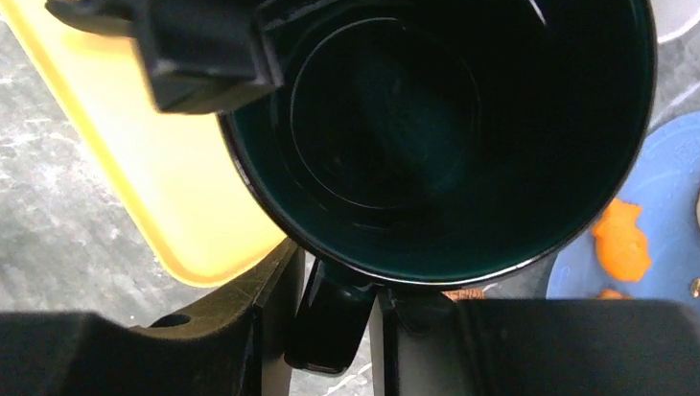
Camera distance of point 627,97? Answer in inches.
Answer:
3.4 inches
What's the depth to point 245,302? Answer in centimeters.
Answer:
8.1 centimeters
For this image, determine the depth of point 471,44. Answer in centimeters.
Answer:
13.1 centimeters
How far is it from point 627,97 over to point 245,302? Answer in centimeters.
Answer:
9.0 centimeters
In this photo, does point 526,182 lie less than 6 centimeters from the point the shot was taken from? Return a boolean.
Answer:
False
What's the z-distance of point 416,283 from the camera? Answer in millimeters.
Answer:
84 millimeters
